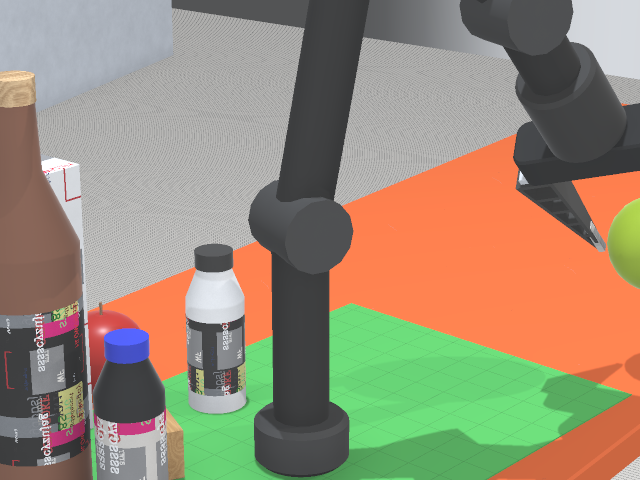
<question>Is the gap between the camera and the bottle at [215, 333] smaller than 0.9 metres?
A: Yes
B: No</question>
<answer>B: No</answer>
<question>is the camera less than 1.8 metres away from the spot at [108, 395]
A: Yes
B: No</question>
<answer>A: Yes</answer>
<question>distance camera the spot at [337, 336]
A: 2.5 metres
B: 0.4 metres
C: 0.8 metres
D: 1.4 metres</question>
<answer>D: 1.4 metres</answer>
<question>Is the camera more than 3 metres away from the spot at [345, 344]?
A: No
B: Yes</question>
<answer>A: No</answer>
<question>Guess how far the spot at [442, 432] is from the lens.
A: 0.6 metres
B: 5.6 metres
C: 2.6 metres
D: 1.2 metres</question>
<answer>D: 1.2 metres</answer>
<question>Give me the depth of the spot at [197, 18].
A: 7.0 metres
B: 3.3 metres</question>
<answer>A: 7.0 metres</answer>
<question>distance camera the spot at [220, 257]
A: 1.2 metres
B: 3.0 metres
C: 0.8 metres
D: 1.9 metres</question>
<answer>A: 1.2 metres</answer>
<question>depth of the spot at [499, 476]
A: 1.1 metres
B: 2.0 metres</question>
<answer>A: 1.1 metres</answer>
